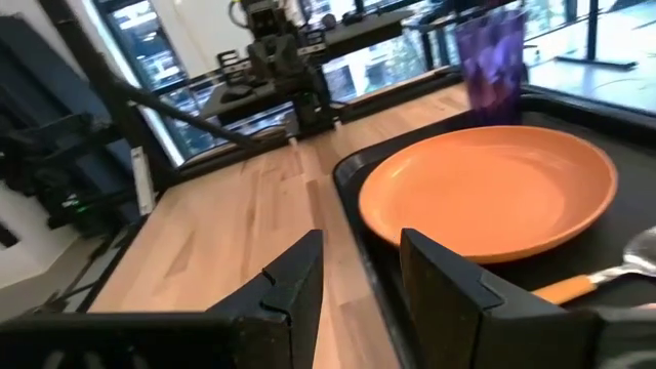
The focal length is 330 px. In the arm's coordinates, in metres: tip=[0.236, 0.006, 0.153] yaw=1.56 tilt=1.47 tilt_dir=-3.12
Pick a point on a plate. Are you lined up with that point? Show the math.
Plate: pixel (492, 195)
Spot straight below the gripper: below the picture
Error right in the picture ≈ 0.128 m
Error up in the picture ≈ 0.246 m
Picture right, in the arm's axes = (cos(yaw), sin(yaw)) = (cos(1.56), sin(1.56)) = (0.011, 1.000)
Picture up, in the arm's axes = (-sin(yaw), cos(yaw)) = (-1.000, 0.011)
Move = error right · picture right + error up · picture up = 0.128 · (0.011, 1.000) + 0.246 · (-1.000, 0.011) = (-0.245, 0.131) m
Goal = tip + move = (0.236, 0.006) + (-0.245, 0.131) = (-0.009, 0.137) m
Length of the move = √((-0.245)² + 0.131²) = 0.278 m
Lined up (within 0.02 m)? 0.278 ≥ 0.02, so no
